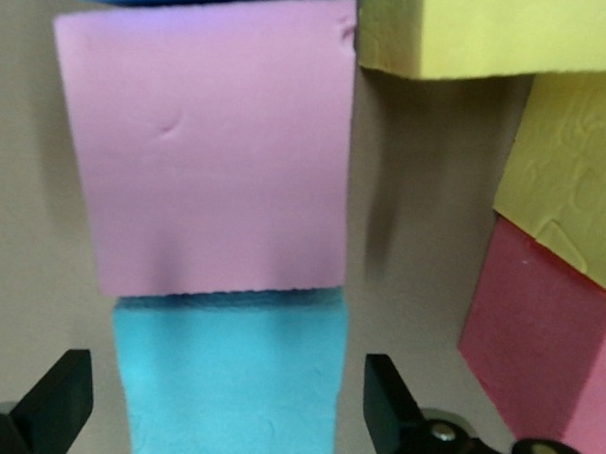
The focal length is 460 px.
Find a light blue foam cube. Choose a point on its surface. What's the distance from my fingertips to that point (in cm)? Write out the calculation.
Where the fingertips would meet: pixel (229, 378), depth ≈ 16.4 cm
Light blue foam cube: pixel (226, 437), depth ≈ 12.4 cm
Forward = object depth − fingertip depth = 12.4 − 16.4 = -4.0 cm
Right of the fingertips ≈ 0.2 cm
Down from the fingertips ≈ 0.1 cm
Distance = √(forward² + right² + down²) = √((-4.0)² + 0.2² + 0.1²) = 4.0 cm
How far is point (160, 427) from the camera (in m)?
0.123
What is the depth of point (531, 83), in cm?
15.0
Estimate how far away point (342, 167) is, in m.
0.099
